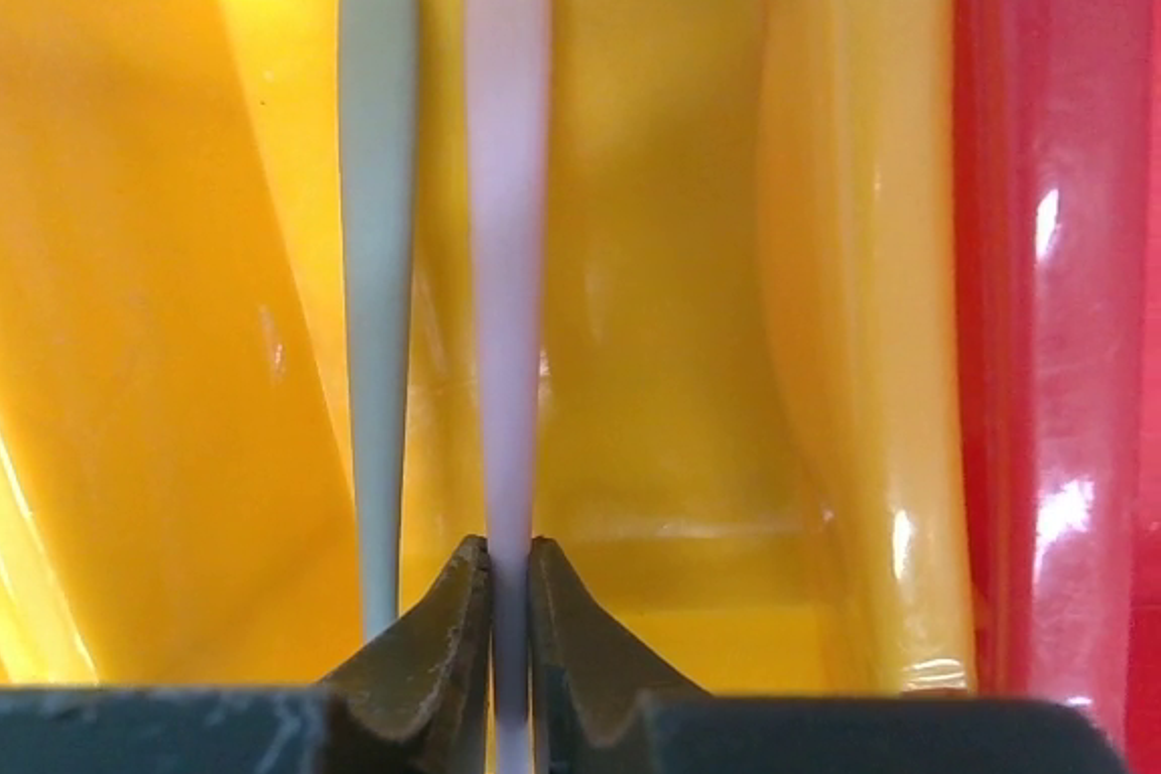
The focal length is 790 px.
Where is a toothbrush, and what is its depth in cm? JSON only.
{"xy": [379, 3], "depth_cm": 13.5}
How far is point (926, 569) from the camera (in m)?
0.078
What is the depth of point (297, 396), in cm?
16.2
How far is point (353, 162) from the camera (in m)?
0.136
